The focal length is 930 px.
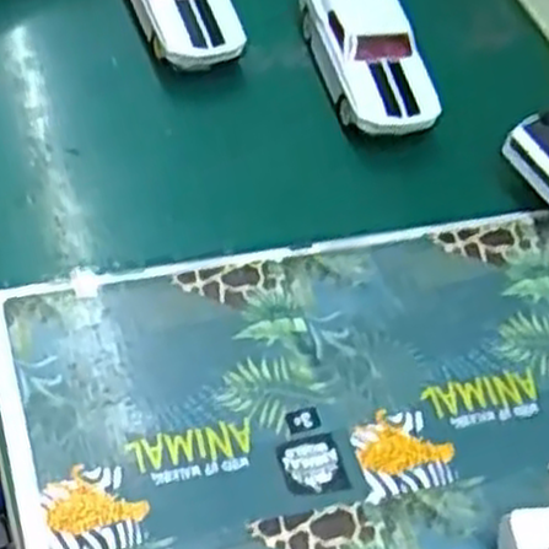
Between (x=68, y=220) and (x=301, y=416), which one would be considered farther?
(x=68, y=220)

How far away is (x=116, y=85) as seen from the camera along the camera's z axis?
0.56m

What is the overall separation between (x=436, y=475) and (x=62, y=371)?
179 mm

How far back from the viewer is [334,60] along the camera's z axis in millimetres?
572

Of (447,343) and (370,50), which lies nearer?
(447,343)

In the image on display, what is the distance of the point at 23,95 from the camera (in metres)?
0.54

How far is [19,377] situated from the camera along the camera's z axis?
16.68 inches

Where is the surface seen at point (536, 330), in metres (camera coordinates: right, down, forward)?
(0.130, 0.030, 0.492)

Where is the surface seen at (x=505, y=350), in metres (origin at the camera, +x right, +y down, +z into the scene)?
(0.112, 0.039, 0.478)

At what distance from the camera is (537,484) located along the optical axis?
43.5cm

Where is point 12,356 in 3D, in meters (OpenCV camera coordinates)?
(-0.125, 0.039, 0.430)

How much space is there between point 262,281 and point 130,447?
4.67 inches

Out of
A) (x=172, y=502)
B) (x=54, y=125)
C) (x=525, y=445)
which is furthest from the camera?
(x=54, y=125)

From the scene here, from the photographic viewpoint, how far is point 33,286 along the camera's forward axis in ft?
1.49

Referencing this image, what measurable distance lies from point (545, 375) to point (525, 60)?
0.26m

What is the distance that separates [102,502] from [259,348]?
11.3 cm

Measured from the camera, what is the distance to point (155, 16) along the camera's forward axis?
56.7 centimetres

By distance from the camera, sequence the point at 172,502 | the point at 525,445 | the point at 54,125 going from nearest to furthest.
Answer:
the point at 172,502
the point at 525,445
the point at 54,125

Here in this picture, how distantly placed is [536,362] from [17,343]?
10.00 inches

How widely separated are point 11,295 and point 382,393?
18.7cm

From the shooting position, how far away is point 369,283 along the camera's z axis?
1.621 ft

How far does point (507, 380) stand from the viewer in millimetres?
468
